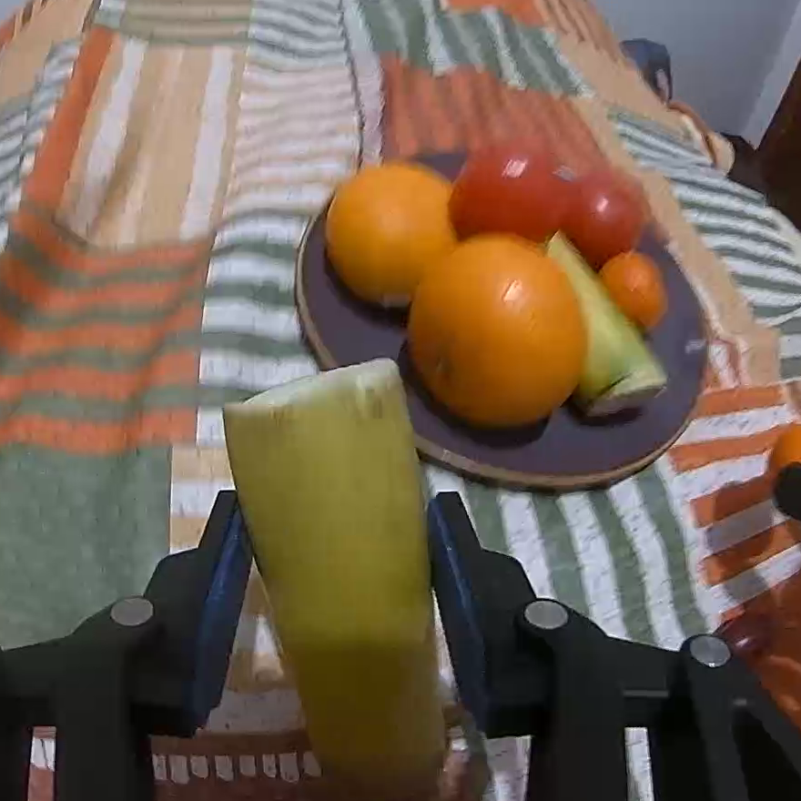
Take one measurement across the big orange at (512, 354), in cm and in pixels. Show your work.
Real span: about 6.4 cm
Edge pixels: (441, 257), (553, 409)
Apparent span = sqrt((553 - 441)^2 + (409 - 257)^2) = 189 px
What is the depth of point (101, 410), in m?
0.20
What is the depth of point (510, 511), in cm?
18.7
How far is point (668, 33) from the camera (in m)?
1.31
